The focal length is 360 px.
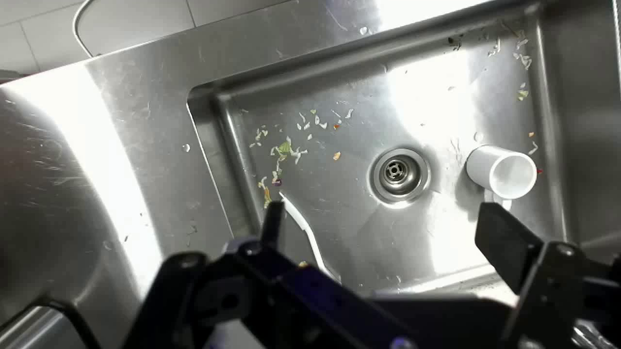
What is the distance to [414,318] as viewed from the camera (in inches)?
3.43

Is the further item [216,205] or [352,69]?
[352,69]

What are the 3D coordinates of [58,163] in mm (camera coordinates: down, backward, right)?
(-19, -540, -385)

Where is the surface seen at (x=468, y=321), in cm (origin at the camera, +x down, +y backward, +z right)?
(3.5, -8.7, 3.8)

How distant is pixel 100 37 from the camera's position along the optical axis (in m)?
1.271

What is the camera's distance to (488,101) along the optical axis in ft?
2.275

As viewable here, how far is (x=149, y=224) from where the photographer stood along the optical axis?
0.562 m

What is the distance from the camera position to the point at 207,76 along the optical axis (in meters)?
0.522

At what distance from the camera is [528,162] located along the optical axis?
2.078 ft

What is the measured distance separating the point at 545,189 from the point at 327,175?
0.459 m

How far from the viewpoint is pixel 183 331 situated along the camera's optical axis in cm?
8.1

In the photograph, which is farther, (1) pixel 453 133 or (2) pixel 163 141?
(1) pixel 453 133

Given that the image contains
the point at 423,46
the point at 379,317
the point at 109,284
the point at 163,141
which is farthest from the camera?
the point at 423,46

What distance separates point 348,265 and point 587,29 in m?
0.597

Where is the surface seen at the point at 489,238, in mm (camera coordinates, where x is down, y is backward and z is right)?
(26, -149, 74)

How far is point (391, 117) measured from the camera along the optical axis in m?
0.693

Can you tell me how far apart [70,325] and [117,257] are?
0.141 metres

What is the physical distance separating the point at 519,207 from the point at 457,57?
34.3cm

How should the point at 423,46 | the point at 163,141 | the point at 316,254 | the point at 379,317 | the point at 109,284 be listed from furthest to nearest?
the point at 316,254
the point at 423,46
the point at 109,284
the point at 163,141
the point at 379,317

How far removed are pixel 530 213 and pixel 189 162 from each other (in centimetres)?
68.9

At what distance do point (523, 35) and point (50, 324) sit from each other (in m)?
0.949

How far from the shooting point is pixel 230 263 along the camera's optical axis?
0.113 meters
